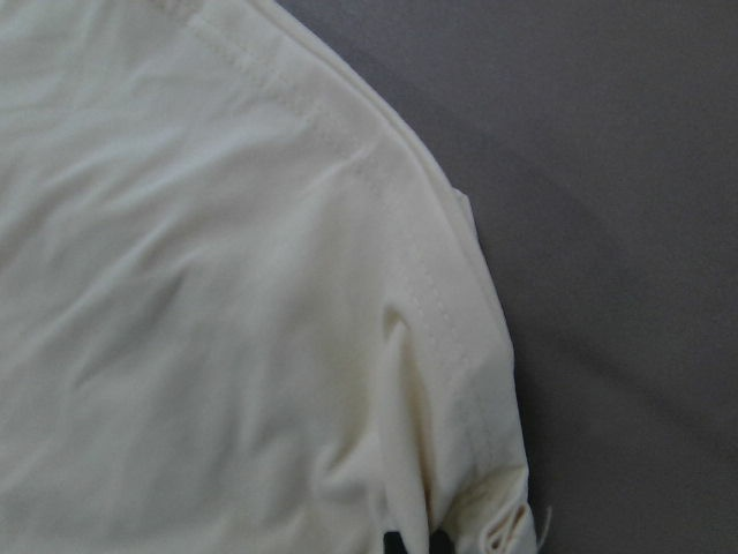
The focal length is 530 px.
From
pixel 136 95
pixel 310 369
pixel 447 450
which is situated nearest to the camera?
pixel 447 450

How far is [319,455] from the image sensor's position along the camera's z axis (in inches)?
6.41

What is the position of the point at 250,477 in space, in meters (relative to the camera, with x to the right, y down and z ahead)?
(-0.037, 0.063, 0.166)

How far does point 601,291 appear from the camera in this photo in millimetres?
163

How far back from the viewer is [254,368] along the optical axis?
169 mm

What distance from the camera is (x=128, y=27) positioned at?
191 mm

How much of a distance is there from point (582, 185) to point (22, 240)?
18.7 cm

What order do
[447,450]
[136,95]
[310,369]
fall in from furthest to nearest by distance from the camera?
[136,95]
[310,369]
[447,450]

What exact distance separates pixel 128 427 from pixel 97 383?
0.018 metres

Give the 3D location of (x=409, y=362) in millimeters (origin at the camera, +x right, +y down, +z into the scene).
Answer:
(12, 26, 155)

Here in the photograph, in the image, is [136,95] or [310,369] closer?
[310,369]

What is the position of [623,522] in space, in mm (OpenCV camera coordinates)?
(75, 73, 158)

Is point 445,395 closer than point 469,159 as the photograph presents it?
Yes

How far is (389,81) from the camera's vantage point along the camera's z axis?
0.178 m

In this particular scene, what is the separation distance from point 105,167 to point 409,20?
11.4 cm

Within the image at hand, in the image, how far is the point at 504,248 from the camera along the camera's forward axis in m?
0.168

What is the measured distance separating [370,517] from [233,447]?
0.157 ft

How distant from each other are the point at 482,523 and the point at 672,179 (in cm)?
11.6

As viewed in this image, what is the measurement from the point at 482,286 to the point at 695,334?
0.065m

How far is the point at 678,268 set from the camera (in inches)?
6.30

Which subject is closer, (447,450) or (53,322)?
(447,450)

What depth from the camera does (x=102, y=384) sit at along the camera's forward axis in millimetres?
175

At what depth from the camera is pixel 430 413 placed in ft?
0.491
